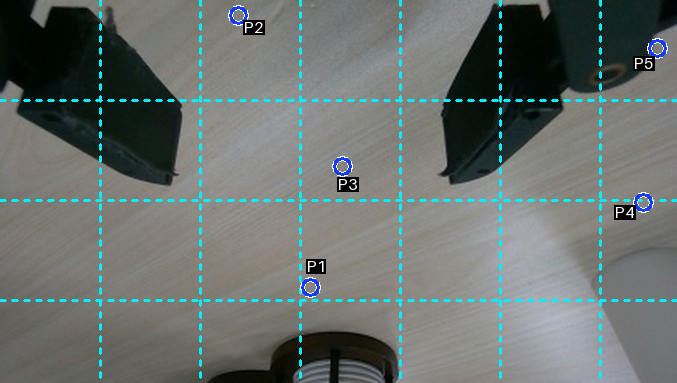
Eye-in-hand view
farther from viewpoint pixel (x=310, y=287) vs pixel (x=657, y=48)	Pixel (x=310, y=287)
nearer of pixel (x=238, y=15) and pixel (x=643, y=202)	Pixel (x=238, y=15)
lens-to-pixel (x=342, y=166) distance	16.2 cm
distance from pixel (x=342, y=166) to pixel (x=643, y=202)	15.5 cm
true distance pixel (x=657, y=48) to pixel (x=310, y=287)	19.9 cm
